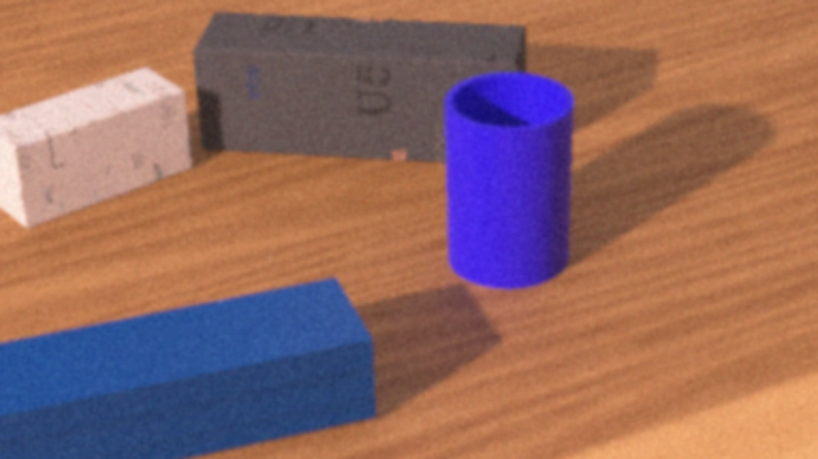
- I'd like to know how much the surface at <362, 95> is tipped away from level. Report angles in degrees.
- approx. 90°
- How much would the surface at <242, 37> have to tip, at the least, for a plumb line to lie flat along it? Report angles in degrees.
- approx. 90°
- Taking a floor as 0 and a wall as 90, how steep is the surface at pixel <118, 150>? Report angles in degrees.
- approx. 90°
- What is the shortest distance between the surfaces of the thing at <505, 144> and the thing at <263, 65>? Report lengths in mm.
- approx. 37 mm
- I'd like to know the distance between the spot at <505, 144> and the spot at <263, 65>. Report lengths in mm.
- approx. 112 mm
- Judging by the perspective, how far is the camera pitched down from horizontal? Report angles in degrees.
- approx. 30°
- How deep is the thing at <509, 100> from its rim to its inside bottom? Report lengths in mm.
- approx. 49 mm
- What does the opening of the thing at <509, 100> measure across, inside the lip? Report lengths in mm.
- approx. 32 mm
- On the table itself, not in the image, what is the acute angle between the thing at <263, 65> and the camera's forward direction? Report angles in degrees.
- approx. 80°
